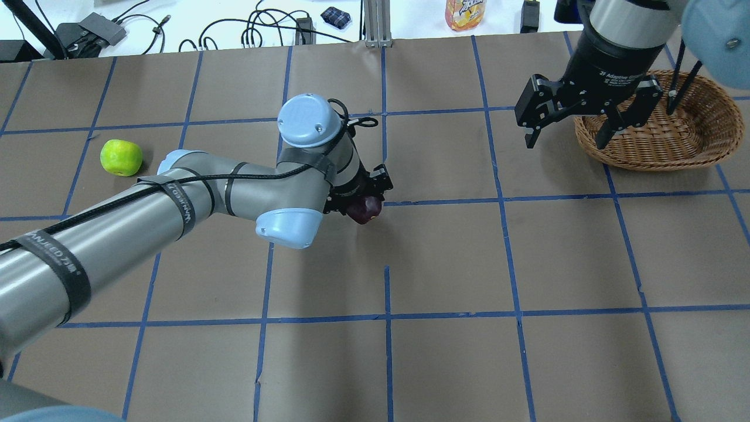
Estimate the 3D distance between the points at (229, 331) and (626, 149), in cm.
91.1
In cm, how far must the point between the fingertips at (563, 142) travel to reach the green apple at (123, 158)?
87.9
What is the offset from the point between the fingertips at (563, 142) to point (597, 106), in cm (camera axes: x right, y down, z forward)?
0.6, -2.8, -7.5
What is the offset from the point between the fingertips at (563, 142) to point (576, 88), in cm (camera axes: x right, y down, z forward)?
-2.9, -4.2, -9.5
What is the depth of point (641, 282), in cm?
78.9
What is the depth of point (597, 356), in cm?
74.1
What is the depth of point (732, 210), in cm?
83.5
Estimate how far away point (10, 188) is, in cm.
95.4
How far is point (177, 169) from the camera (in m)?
0.500
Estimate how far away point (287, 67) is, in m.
1.059
